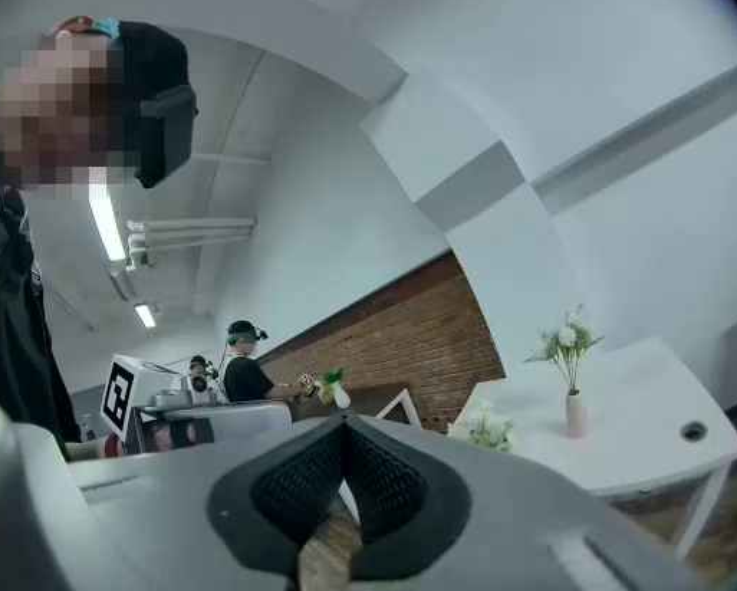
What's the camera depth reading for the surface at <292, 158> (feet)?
5.4 ft.

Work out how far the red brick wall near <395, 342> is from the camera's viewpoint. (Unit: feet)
It's roughly 5.0 ft from the lens.

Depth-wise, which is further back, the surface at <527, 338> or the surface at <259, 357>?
The more distant is the surface at <259, 357>.

